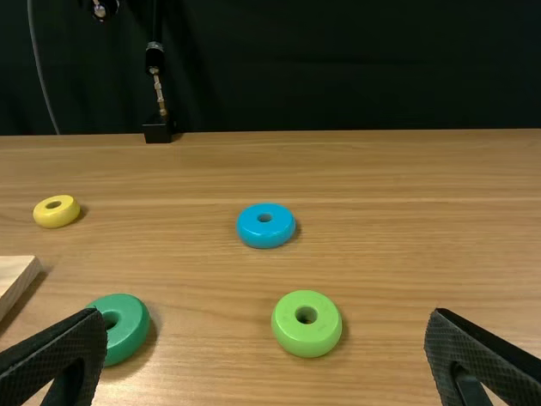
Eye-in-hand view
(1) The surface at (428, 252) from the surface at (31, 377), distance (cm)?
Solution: 34 cm
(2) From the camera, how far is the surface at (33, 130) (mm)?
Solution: 729 mm
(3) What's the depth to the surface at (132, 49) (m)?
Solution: 0.64 m
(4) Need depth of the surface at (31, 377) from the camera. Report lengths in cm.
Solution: 7 cm
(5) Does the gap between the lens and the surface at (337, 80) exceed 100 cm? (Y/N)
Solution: N
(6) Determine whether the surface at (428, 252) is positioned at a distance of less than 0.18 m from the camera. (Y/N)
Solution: N
